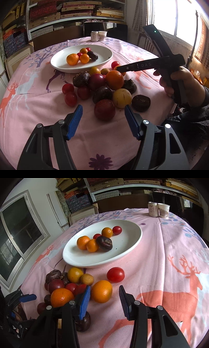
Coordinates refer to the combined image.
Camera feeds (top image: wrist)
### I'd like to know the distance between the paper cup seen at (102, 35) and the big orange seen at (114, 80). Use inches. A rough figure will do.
22in

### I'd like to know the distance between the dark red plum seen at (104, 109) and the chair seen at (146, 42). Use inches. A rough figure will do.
42in

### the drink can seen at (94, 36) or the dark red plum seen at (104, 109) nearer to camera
the dark red plum

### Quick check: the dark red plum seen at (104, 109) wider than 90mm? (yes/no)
no

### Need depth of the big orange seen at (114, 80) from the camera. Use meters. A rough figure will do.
0.16m

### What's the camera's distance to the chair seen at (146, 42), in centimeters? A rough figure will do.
81cm

